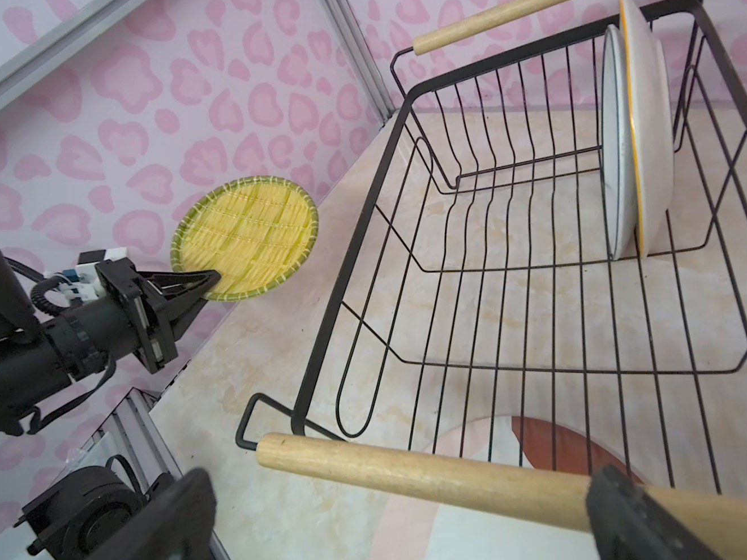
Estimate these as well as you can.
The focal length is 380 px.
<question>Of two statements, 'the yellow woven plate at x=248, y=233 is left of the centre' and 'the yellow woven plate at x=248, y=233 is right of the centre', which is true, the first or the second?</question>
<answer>the first</answer>
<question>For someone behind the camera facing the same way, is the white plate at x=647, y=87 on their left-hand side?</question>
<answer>no</answer>
